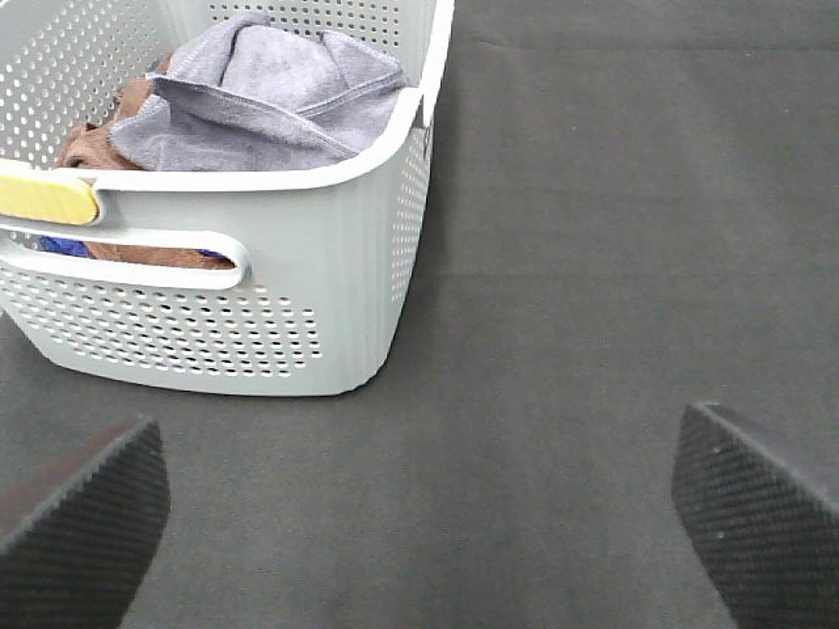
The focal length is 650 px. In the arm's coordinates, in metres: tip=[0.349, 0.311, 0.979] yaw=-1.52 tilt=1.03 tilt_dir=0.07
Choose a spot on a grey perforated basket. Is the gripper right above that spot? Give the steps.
Grey perforated basket: at (262, 315)
Going straight down, the gripper lands: below the image
Error right in the image ≈ -0.078 m
Error up in the image ≈ 0.141 m
Image right, in the arm's axes = (cos(yaw), sin(yaw)) = (cos(-1.52), sin(-1.52)) = (0.051, -0.999)
Image up, in the arm's axes = (-sin(yaw), cos(yaw)) = (0.999, 0.051)
Move = error right × image right + error up × image up = -0.078 × (0.051, -0.999) + 0.141 × (0.999, 0.051) = (0.137, 0.085) m
New position = tip + move = (0.349, 0.311) + (0.137, 0.085) = (0.486, 0.396) m
Distance to move = √(0.137² + 0.085²) = 0.161 m
Lined up (within 0.02 m)? 0.161 ≥ 0.02, so no
